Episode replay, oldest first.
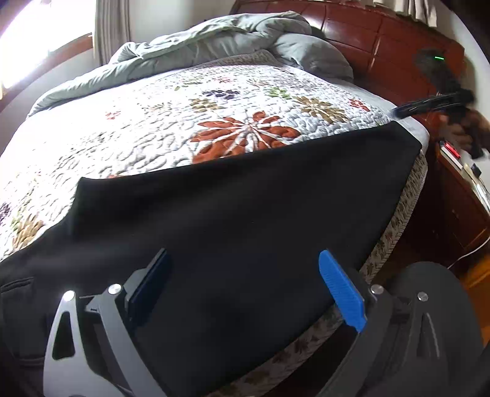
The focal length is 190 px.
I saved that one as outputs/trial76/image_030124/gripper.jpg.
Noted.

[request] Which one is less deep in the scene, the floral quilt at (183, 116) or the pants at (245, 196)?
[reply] That would be the pants.
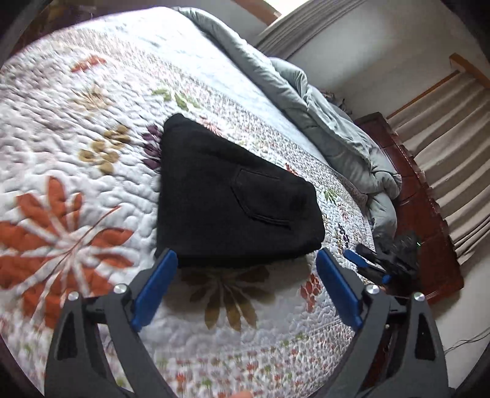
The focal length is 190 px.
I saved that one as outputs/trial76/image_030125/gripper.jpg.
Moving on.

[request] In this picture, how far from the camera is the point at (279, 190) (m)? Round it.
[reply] Looks like 0.30 m.
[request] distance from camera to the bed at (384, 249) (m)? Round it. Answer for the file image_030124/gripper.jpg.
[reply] 0.16 m.
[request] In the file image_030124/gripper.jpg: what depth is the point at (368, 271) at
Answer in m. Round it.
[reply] 0.15 m, roughly.
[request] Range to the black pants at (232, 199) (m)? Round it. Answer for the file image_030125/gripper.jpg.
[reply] I'd say 0.22 m.
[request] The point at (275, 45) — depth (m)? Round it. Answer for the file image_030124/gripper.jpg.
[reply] It's about 0.62 m away.
